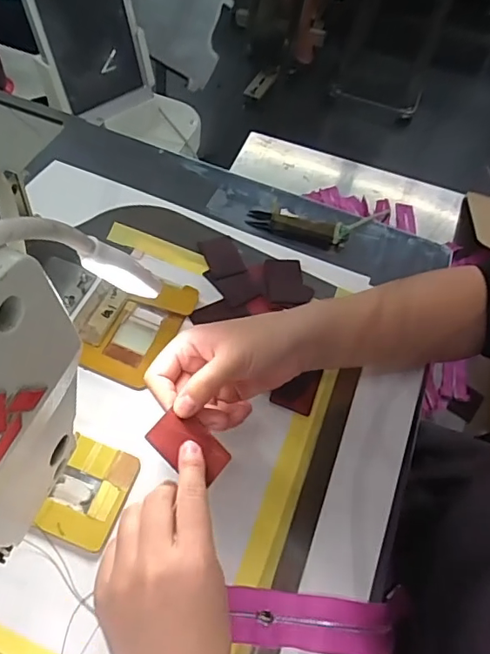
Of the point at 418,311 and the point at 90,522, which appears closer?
the point at 90,522

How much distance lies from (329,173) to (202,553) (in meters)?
0.890

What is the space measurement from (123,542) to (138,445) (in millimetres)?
120

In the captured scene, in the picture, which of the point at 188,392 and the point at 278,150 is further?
the point at 278,150

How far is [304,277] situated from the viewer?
20.05 inches

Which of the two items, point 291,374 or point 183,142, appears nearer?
point 291,374

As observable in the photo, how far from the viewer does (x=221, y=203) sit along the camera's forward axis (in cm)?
55.0

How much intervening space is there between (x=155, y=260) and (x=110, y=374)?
12.4 cm

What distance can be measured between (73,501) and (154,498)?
4.37 inches

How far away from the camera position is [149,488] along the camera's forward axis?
383 millimetres

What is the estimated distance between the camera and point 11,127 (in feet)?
1.977

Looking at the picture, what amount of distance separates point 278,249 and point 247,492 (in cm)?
24.4

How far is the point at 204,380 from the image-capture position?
333 millimetres

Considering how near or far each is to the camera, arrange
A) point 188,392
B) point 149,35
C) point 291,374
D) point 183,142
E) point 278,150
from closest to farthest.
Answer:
point 188,392 < point 291,374 < point 183,142 < point 278,150 < point 149,35

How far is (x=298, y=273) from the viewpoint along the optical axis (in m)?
0.510

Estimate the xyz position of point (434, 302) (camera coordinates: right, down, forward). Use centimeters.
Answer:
(14.8, -2.0, 41.9)

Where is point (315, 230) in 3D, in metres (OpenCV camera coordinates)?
(0.072, -0.101, 0.541)

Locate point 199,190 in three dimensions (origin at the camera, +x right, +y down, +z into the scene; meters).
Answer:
(-0.050, -0.149, 0.558)

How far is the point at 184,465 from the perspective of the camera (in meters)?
0.312

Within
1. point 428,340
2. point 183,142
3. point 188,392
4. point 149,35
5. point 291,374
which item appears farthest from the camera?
point 149,35

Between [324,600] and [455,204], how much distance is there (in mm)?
857

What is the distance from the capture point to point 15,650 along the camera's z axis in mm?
321

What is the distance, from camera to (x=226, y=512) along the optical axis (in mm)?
384
